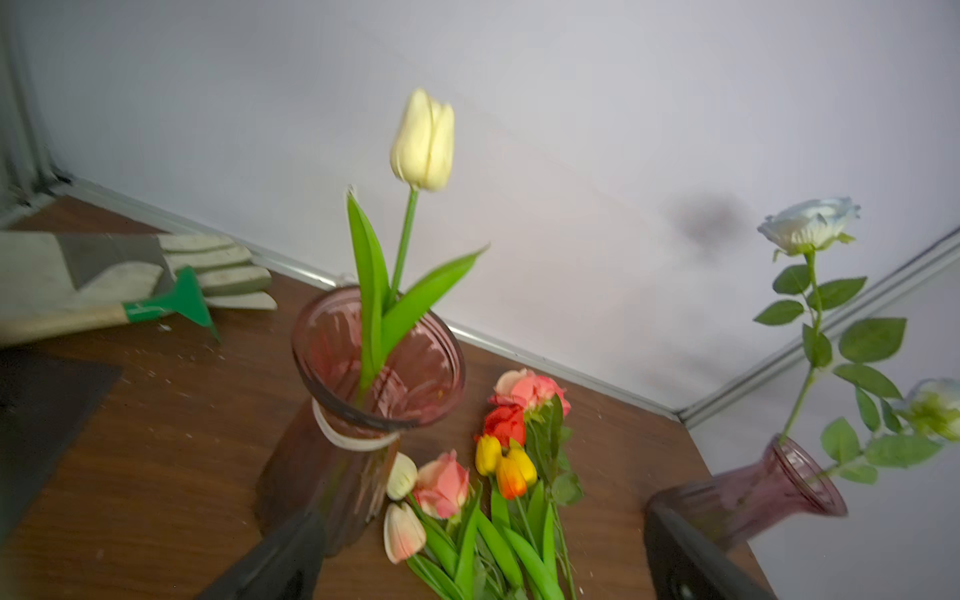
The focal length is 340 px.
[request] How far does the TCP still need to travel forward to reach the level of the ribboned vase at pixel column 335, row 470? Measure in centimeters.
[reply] around 9.6 centimeters
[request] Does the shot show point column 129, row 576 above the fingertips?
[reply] no
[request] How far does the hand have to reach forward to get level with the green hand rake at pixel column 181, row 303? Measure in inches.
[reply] around 9.8 inches
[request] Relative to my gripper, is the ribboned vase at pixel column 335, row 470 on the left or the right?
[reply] left
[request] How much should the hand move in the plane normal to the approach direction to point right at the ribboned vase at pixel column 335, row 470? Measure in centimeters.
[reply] left 9.6 centimeters, then down 9.1 centimeters
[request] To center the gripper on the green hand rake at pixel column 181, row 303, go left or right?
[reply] left
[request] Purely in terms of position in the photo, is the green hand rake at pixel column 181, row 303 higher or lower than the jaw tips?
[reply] higher
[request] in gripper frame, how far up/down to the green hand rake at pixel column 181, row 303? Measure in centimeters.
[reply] down 4.5 centimeters
